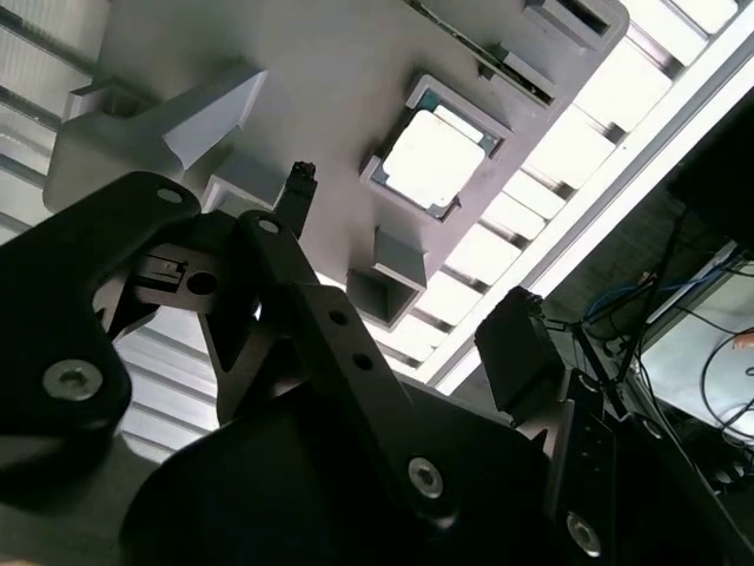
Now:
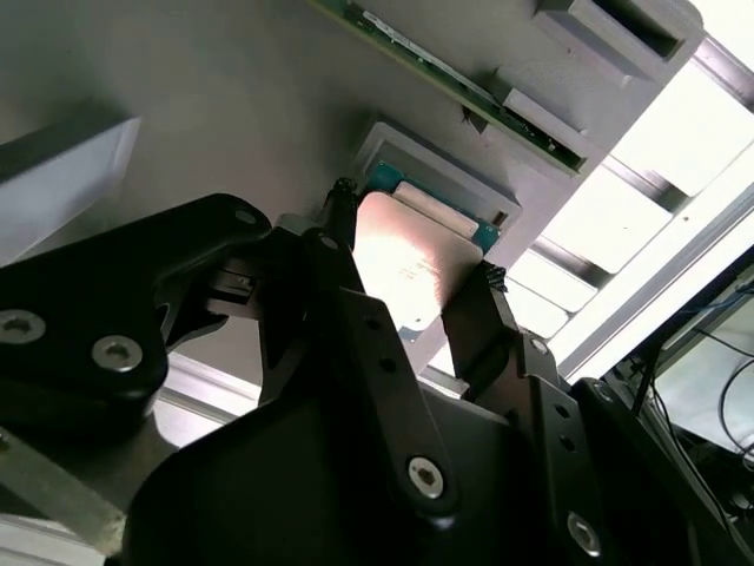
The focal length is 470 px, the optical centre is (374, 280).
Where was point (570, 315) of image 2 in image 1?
[547, 222]
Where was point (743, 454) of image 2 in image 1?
[723, 428]
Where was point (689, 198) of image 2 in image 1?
[627, 133]
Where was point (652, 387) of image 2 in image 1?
[637, 360]
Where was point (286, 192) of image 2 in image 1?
[360, 123]
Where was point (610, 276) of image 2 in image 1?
[575, 191]
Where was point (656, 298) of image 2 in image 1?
[608, 209]
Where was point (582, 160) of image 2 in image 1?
[552, 99]
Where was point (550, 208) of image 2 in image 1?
[534, 137]
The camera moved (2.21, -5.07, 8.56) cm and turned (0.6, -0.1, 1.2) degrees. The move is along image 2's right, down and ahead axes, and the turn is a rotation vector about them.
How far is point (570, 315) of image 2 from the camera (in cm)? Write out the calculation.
Same point in image 1: (547, 222)
Lens distortion: small
Corrected for the turn = (547, 222) rotated by (-0.6, 0.1, -1.2) degrees = (547, 223)
Disparity in y = 223 - 315 = -92 px
Pixels from centre = 223 - 280 = -57 px
Depth = (focal length · move down - pixels from centre · move ahead) / disparity = (470 · (-5.07) - (-57) · 8.56) / (-92) = (-2382.9 - (-487.92)) / (-92) = -1894.98 / (-92) = 20.6 cm
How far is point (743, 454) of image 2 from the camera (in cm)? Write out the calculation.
Same point in image 1: (723, 428)
Lens distortion: small
Corrected for the turn = (723, 428) rotated by (-0.6, 0.1, -1.2) degrees = (729, 426)
Disparity in y = 426 - 454 = -28 px
Pixels from centre = 426 - 280 = 146 px
Depth = (focal length · move down - pixels from centre · move ahead) / disparity = (470 · (-5.07) - 146 · 8.56) / (-28) = (-2382.9 - 1249.76) / (-28) = -3632.66 / (-28) = 129.7 cm
